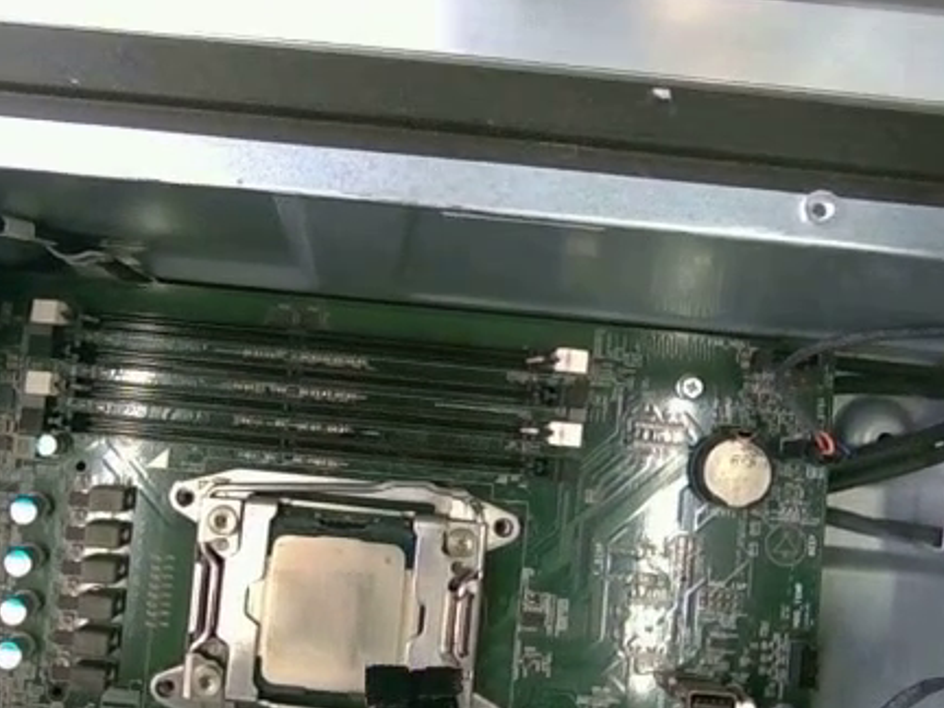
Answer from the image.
Question: Is the round coin battery too wide for the jaws at an opening of 1 cm?
Answer: yes

Question: If the robot picked up the cpu cover at x=324, y=501, would it need to carry it left or right to reach the round coin battery?
Answer: right

